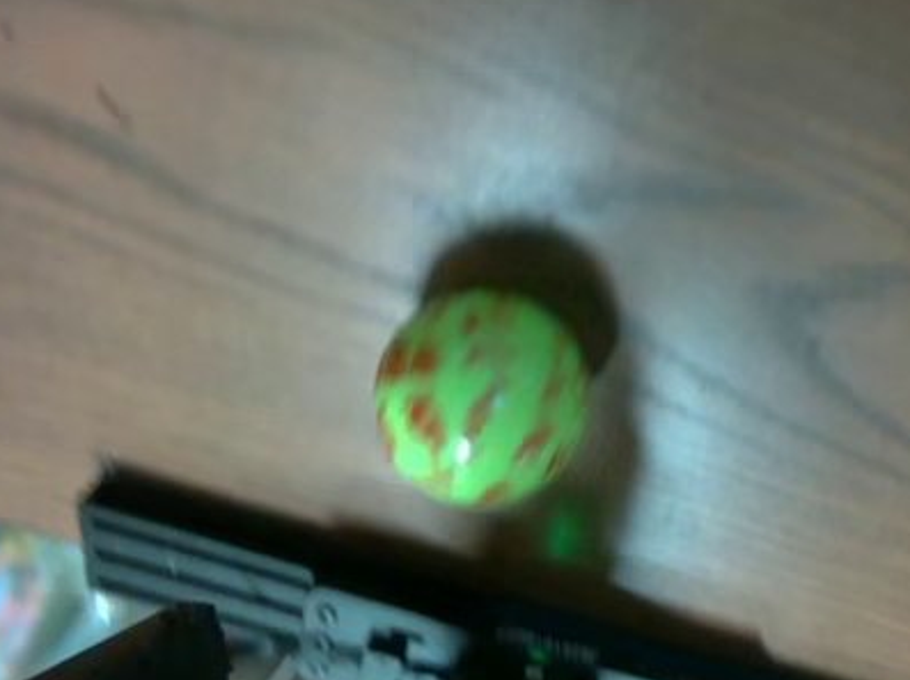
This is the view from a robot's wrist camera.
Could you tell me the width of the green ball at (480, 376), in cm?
about 6.1 cm
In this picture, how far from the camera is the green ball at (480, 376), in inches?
about 8.0 in
